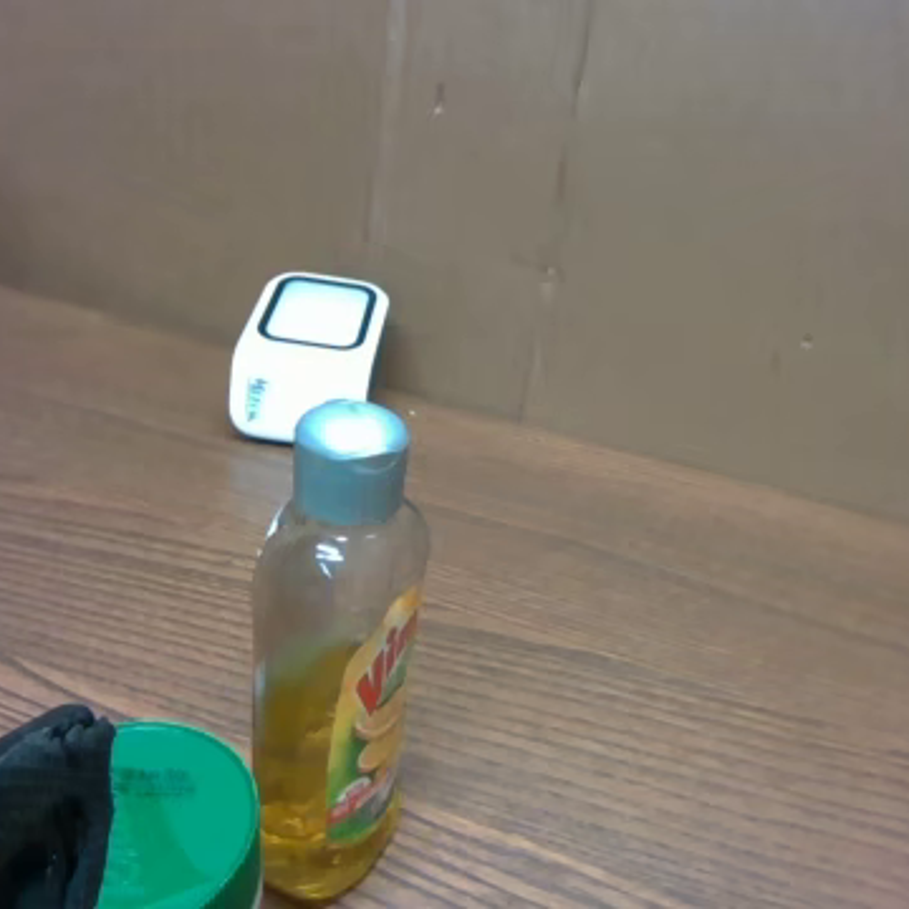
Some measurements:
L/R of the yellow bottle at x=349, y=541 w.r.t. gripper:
left
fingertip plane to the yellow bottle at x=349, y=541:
12 centimetres
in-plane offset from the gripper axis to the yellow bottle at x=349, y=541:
5 centimetres left, then 4 centimetres down
